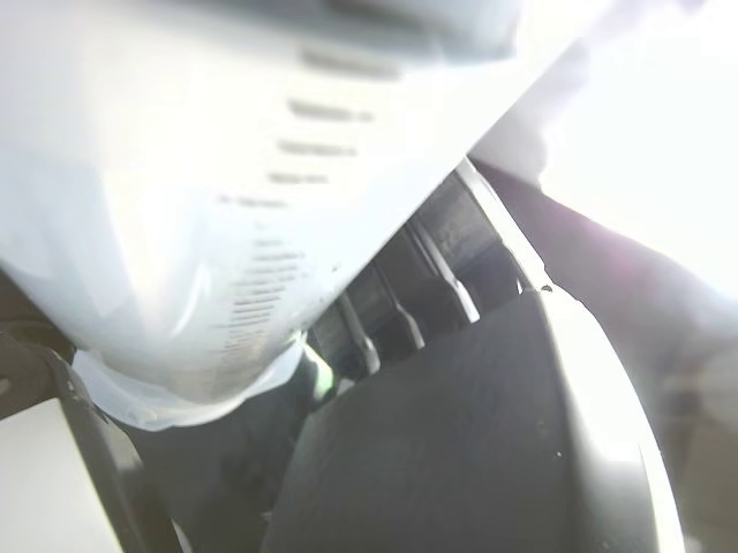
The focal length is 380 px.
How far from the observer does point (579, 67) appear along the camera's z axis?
0.35 metres

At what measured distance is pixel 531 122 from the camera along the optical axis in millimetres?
417

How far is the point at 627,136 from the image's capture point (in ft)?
1.29

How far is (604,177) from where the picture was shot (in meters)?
0.44

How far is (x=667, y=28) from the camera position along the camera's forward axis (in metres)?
0.31

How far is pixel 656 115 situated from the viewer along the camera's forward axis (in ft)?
1.20

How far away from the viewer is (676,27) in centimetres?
30.6

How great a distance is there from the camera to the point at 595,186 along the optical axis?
1.486 ft

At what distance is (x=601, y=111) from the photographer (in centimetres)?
38.0
